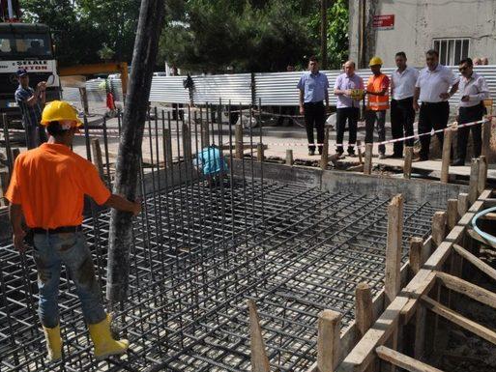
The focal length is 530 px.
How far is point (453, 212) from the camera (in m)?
5.56
